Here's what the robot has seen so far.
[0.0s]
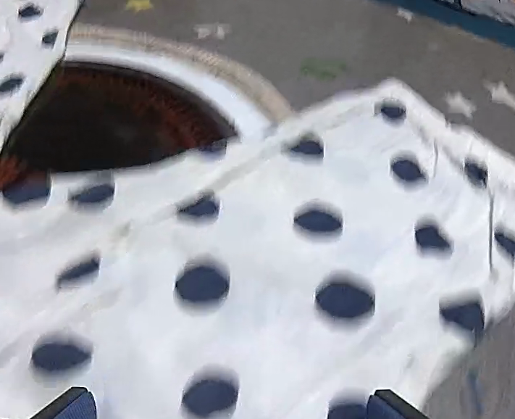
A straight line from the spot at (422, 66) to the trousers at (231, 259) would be 227 millimetres long.
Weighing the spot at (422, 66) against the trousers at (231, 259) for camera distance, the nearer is the trousers at (231, 259).
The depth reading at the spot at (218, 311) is 188 millimetres.
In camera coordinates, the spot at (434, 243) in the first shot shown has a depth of 219 millimetres.
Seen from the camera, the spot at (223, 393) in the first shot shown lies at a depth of 163 millimetres.
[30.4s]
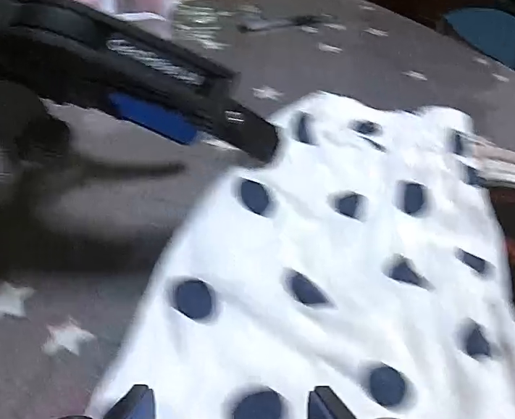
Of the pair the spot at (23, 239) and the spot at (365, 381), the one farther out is the spot at (23, 239).
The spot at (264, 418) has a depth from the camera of 187 millimetres.
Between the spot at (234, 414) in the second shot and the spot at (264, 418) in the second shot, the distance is 11 millimetres.
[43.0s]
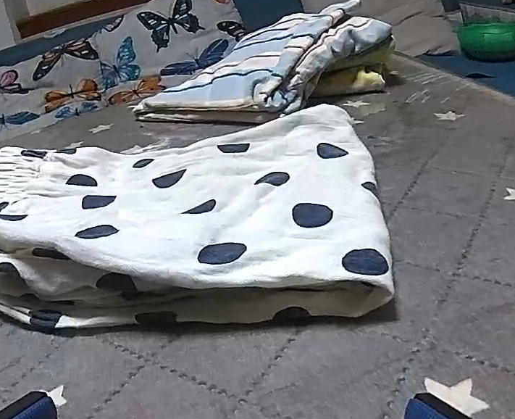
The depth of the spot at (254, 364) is 208 millimetres.
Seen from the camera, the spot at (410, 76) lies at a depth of 556 millimetres.
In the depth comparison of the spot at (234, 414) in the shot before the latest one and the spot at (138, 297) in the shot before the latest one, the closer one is the spot at (234, 414) in the shot before the latest one.
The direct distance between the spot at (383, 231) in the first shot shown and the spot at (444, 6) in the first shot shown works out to 1380 millimetres.
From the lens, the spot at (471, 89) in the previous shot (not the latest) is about 541 millimetres away.
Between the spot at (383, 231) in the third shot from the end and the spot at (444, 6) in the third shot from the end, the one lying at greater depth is the spot at (444, 6) in the third shot from the end.
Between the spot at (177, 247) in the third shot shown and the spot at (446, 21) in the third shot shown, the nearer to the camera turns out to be the spot at (177, 247) in the third shot shown.
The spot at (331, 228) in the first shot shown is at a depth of 221 millimetres.
